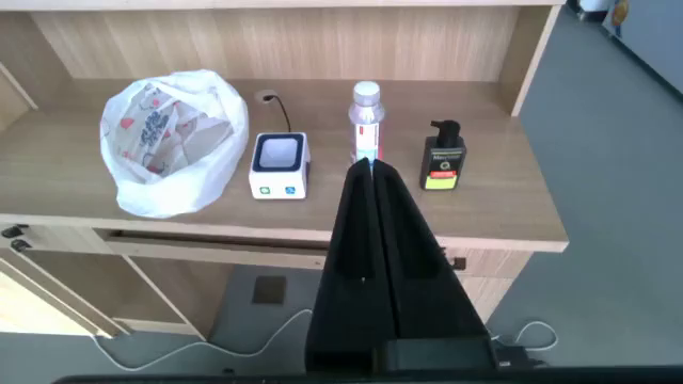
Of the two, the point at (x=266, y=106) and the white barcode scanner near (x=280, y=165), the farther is the point at (x=266, y=106).
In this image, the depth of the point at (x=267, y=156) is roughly 63 centimeters.
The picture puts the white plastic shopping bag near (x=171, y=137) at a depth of 73 centimeters.
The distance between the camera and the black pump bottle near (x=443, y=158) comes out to 58 centimeters.
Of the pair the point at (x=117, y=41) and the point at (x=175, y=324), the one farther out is the point at (x=175, y=324).
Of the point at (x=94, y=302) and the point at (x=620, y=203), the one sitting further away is the point at (x=620, y=203).
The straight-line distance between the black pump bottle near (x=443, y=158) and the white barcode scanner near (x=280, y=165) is 28 centimeters.
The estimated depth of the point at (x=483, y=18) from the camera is 75 centimeters.
